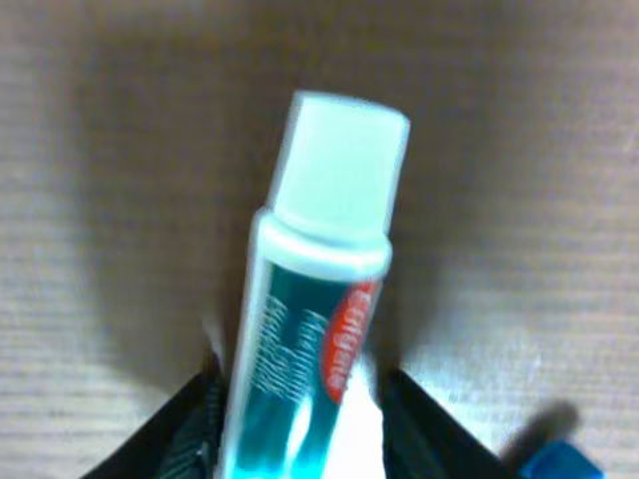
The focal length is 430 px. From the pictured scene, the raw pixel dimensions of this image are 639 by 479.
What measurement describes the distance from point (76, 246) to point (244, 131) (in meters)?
0.040

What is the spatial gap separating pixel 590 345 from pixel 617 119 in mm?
47

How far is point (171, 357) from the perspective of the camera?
91mm

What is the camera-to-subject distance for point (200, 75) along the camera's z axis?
72 millimetres

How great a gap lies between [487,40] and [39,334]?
10.3 cm

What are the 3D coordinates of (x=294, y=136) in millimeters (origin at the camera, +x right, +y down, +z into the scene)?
(-4, -18, 74)

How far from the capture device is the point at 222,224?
8.1 centimetres

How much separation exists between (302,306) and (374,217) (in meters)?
0.019

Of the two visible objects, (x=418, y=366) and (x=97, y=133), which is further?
(x=418, y=366)

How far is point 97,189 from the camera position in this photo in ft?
0.255

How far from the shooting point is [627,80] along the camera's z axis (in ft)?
0.251

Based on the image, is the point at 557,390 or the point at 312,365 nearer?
the point at 312,365

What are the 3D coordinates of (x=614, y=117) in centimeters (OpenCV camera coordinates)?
(5.2, -2.1, 7.9)

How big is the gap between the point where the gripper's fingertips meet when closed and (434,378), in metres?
0.033

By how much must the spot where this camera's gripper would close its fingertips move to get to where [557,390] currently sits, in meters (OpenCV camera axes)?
(0.060, 0.000, 0.004)

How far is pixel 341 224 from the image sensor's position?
0.235 ft

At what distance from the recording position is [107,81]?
2.81 inches

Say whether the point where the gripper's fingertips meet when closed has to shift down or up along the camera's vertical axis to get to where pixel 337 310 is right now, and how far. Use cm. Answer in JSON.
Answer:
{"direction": "up", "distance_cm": 2.2}

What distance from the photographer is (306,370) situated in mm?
75

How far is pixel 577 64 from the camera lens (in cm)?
7.5

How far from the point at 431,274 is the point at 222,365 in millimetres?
48

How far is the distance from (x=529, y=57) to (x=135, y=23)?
0.215ft

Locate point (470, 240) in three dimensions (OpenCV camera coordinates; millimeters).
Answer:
(29, 0, 85)

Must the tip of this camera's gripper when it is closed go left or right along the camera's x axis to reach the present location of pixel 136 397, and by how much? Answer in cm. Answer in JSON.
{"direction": "left", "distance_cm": 3.4}
